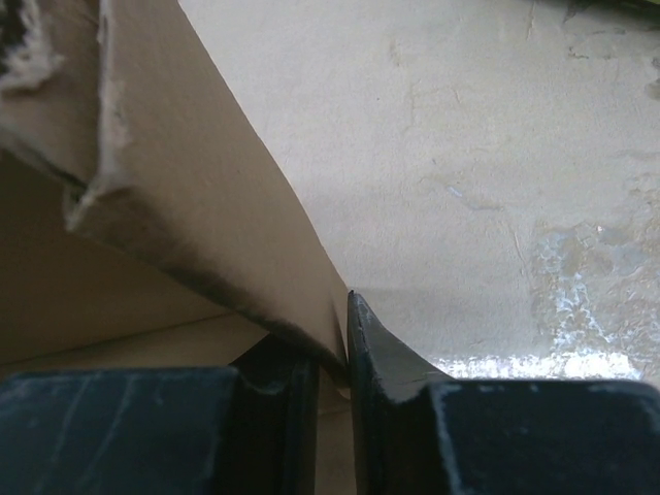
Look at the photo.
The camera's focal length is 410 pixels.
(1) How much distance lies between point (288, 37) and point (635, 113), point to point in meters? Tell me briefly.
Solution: Just about 0.235m.
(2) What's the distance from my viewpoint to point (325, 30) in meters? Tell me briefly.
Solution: Roughly 0.299m.
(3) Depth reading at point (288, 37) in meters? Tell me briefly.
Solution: 0.305m from the camera.
